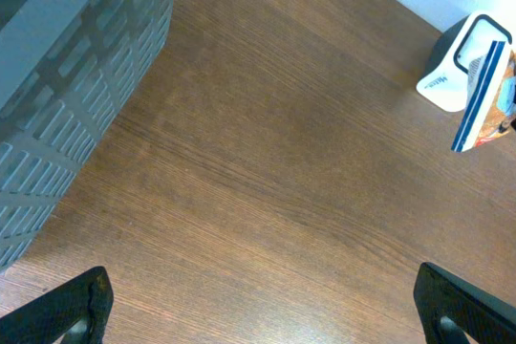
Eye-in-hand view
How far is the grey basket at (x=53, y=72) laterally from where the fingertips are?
110 mm to the left
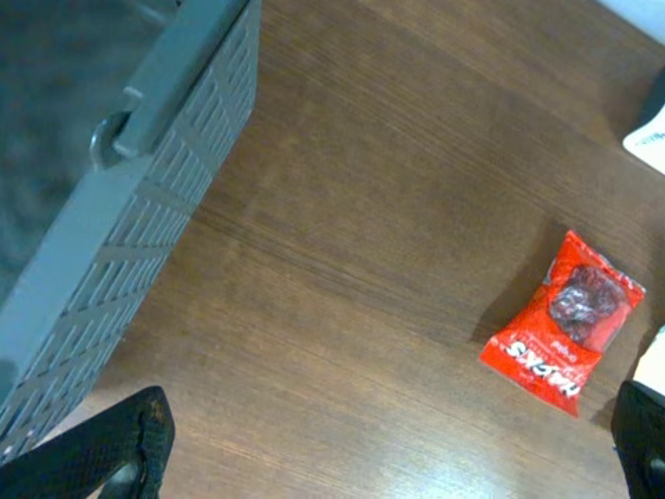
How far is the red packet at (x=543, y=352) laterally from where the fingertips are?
146 mm to the right
